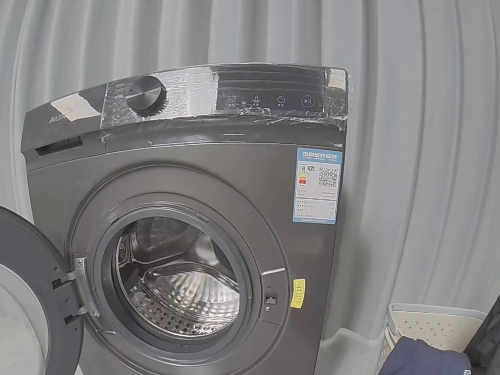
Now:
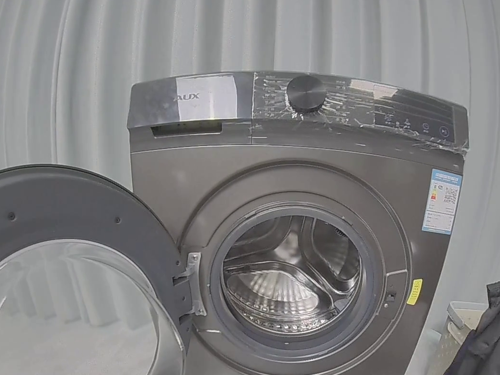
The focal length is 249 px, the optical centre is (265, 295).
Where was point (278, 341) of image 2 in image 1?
[176, 343]
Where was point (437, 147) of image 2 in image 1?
[298, 121]
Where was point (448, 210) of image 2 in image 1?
[326, 195]
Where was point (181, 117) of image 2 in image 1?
[53, 137]
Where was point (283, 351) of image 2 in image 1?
[177, 354]
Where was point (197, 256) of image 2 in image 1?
[82, 261]
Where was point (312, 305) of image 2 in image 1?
[233, 306]
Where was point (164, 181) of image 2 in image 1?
[50, 195]
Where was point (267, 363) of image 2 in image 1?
[160, 365]
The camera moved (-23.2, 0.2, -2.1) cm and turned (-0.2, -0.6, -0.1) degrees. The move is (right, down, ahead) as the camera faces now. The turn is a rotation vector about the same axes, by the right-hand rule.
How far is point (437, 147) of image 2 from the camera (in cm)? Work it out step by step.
Same point in image 1: (298, 121)
Lens distortion: too large to triangulate
Estimated depth ≈ 31.9 cm
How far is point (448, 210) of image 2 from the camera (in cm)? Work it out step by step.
Same point in image 1: (326, 195)
Lens distortion: too large to triangulate
Estimated depth ≈ 37.1 cm
